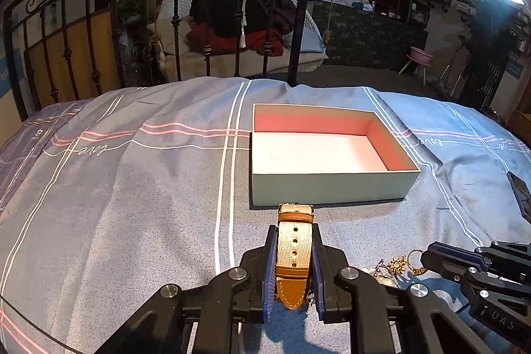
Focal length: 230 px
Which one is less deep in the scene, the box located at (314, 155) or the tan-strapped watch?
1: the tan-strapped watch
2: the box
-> 1
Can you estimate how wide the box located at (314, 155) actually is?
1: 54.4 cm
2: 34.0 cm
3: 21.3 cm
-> 3
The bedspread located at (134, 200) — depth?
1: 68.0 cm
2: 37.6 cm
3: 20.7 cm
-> 3
